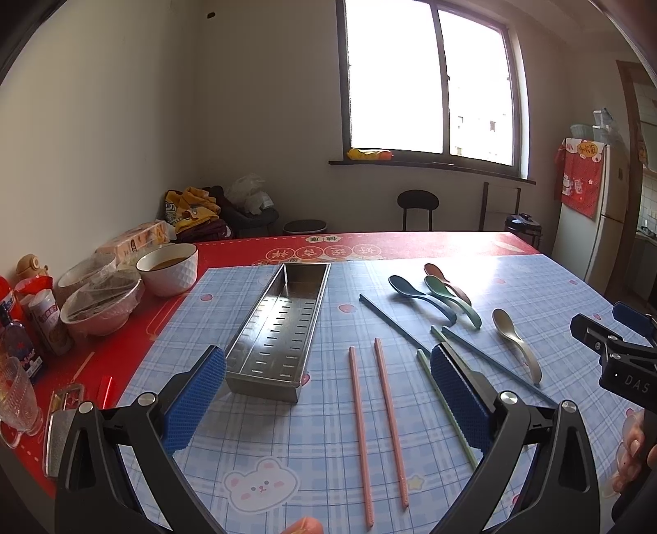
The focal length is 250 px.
sensor-to-point at (343,483) distance = 16.3 centimetres
sensor-to-point at (481,168) distance = 143.4 centimetres
sensor-to-point at (385,102) distance = 127.6 centimetres
sensor-to-point at (338,419) distance = 22.8 centimetres
sensor-to-point at (214,190) distance = 114.0 centimetres
sensor-to-point at (354,97) distance = 125.7 centimetres
